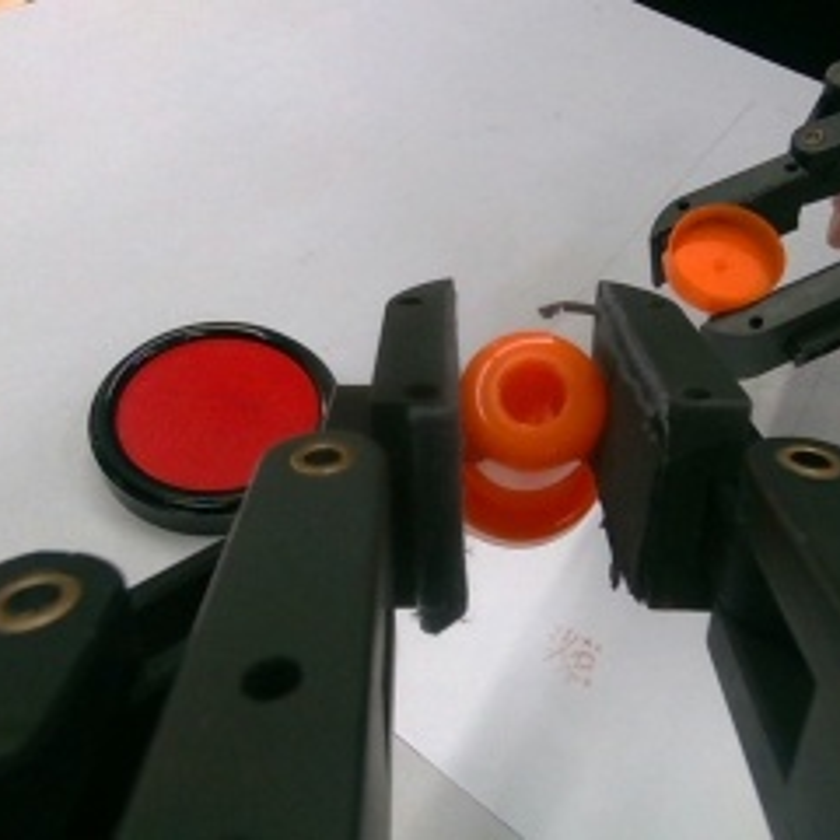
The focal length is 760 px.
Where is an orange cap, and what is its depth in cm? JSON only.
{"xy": [722, 257], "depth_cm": 17.8}
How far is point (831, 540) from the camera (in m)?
0.064
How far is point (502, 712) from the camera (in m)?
0.188
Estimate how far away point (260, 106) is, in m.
0.332
